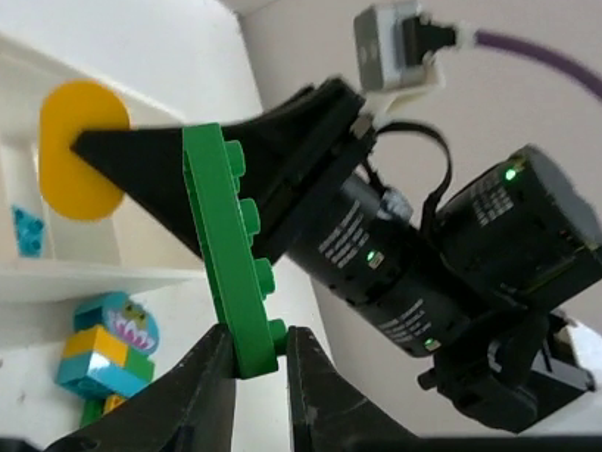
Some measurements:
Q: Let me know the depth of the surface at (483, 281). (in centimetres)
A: 27.4 cm
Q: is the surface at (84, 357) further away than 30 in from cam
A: No
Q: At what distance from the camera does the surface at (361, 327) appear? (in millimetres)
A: 874 mm
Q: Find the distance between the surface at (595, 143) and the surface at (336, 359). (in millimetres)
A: 474 mm
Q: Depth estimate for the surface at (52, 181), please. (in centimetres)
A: 25.1 cm
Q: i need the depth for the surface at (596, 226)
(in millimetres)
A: 276 mm
